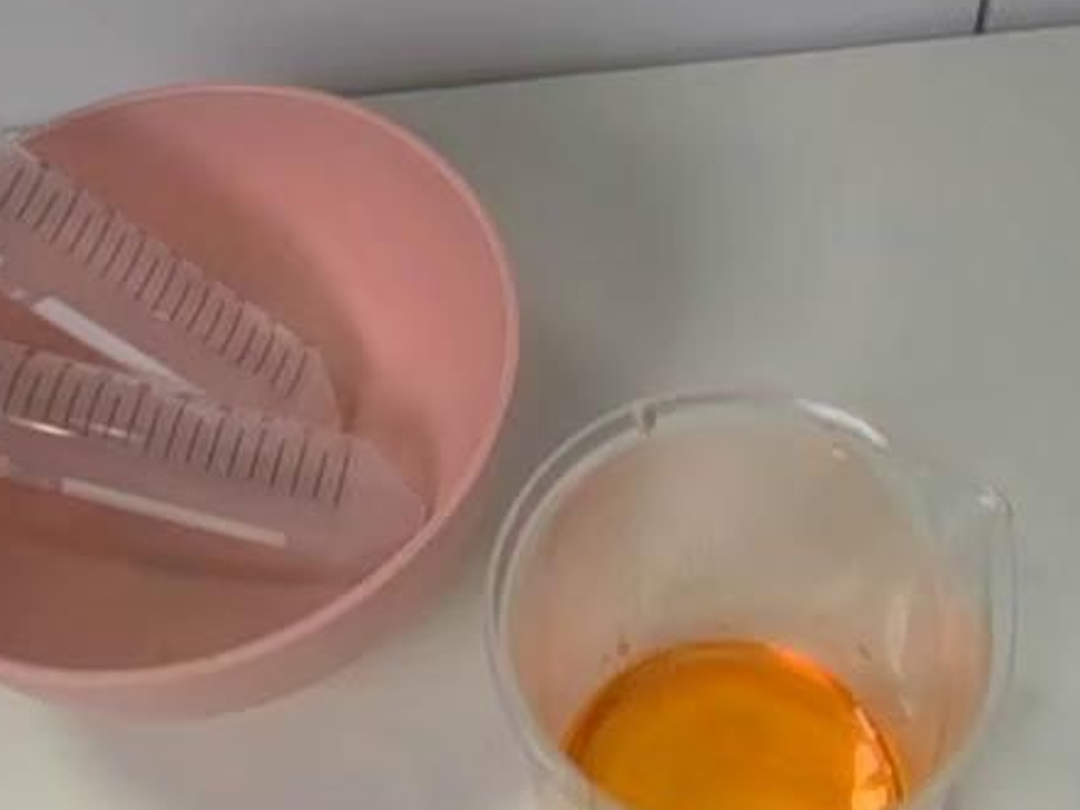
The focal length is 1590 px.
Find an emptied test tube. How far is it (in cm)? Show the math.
Pixel: (99, 434)
Opposite edges: (147, 517), (184, 393)
Apparent span = √((184 - 147)² + (517 - 393)²) = 129 px
True span ≈ 2.9 cm
Distance from the camera = focal length · true span / apparent span = 1590 · 2.9 / 129 = 35.7 cm
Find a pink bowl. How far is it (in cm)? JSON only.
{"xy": [273, 177], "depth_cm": 38.5}
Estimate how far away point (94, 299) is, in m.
0.39
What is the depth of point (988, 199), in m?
0.42
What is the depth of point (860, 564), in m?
0.29
